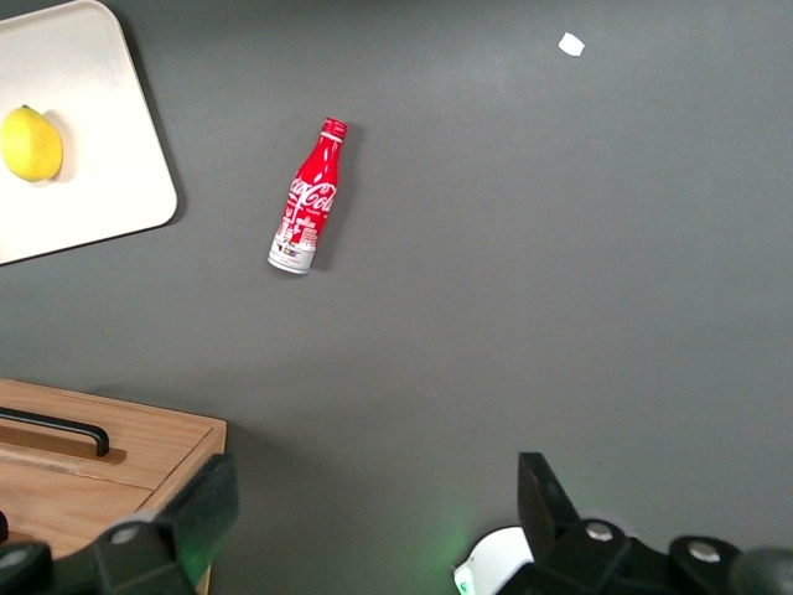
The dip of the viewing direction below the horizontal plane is 78 degrees.
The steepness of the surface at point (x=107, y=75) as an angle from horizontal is 1 degree.
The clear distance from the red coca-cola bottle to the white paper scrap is 10.7 inches.
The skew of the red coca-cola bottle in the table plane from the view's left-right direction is 68 degrees.
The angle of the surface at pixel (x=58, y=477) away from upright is 6 degrees.
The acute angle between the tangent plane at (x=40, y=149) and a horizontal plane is 70 degrees.
